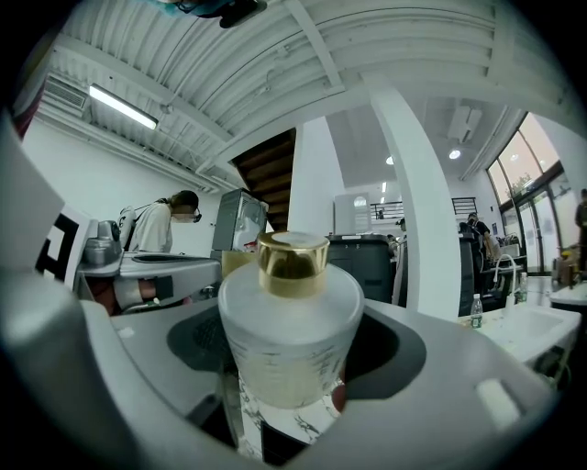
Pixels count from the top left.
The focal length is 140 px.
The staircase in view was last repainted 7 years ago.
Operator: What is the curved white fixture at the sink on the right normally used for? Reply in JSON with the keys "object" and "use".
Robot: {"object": "faucet", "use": "dispensing water"}
Operator: Which one is less deep in the scene, the spot at (417, 229) or the spot at (366, 140)?
Robot: The spot at (417, 229).
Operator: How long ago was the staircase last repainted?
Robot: 7 years ago
Operator: Give me the direct distance from the spot at (383, 227) to the frosted white round bottle seen at (289, 317). Use centimetres.
Robot: 537 cm.
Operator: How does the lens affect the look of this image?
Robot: The wide fisheye lens bends straight lines and leaves dark, rounded corners.
Operator: Range to the frosted white round bottle seen at (289, 317) (centimetres)?
Robot: 5 cm.
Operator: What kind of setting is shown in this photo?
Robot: A workshop-like indoor space
